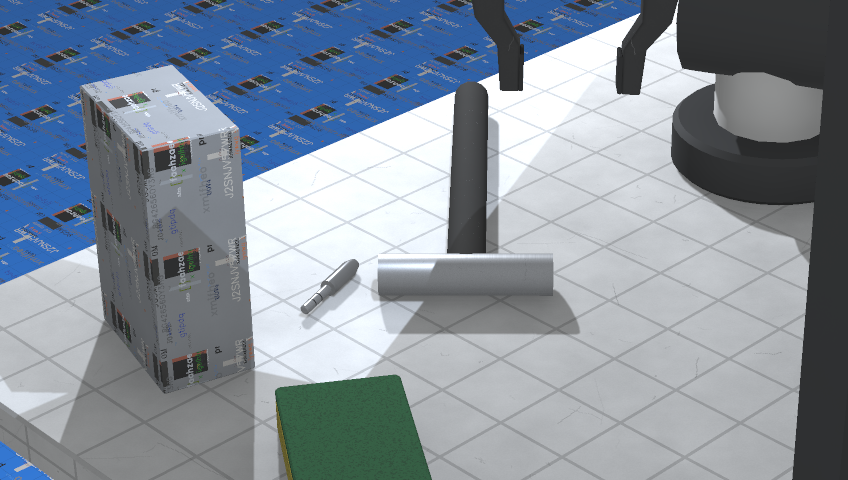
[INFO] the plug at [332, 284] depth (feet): 4
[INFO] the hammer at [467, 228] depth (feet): 5
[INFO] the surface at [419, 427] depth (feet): 4
